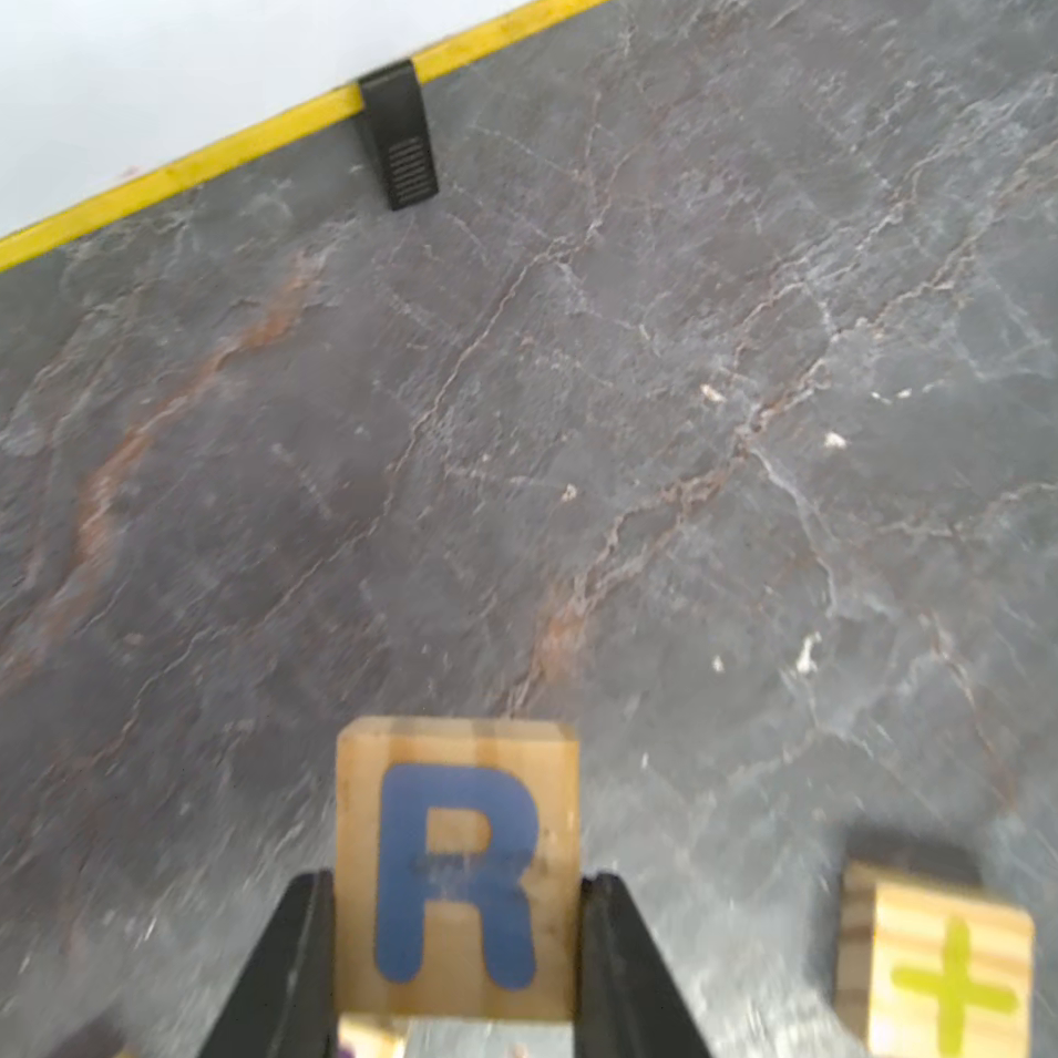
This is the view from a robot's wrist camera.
> gripper aperture needed for the block located at column 460, row 835 (cm)? Round it.
Approximately 3 cm.
> I'd like the distance from the camera to the yellow plus located at column 955, row 993. [cm] Round it.
Approximately 14 cm.
> Estimate how far from the lens the block located at column 460, row 835 is. [cm] Round it.
Approximately 9 cm.
